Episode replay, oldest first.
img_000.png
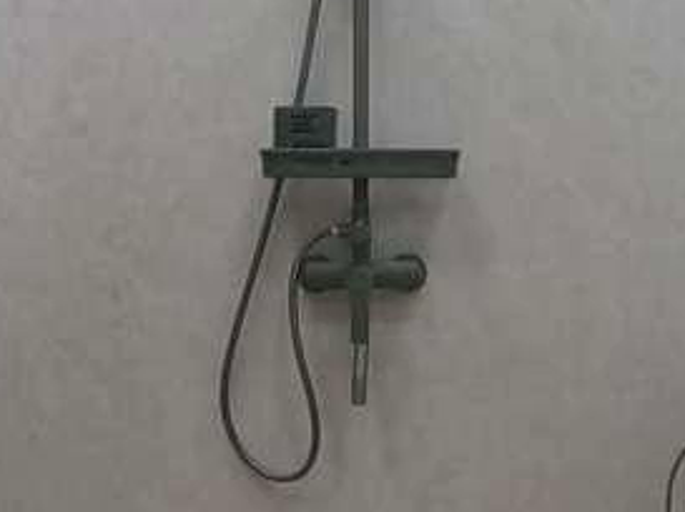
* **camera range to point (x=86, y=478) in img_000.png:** 1.57 meters.
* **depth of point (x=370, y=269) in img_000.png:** 1.45 meters.
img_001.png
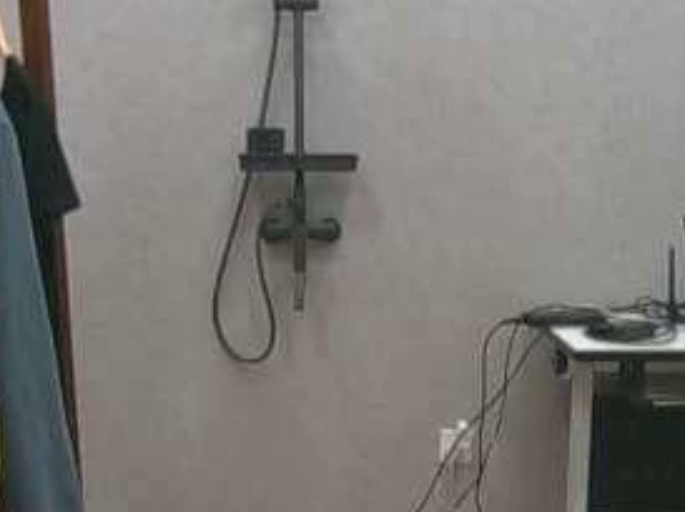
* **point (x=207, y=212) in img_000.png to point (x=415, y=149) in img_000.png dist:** 0.33 meters.
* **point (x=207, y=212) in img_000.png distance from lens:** 1.53 meters.
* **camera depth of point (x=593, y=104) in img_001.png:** 2.44 meters.
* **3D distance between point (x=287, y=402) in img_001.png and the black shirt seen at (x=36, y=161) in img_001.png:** 1.17 meters.
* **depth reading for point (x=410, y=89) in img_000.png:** 1.50 meters.
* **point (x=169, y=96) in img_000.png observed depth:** 1.52 meters.
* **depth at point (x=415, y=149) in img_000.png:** 1.51 meters.
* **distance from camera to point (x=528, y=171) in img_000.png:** 1.51 meters.
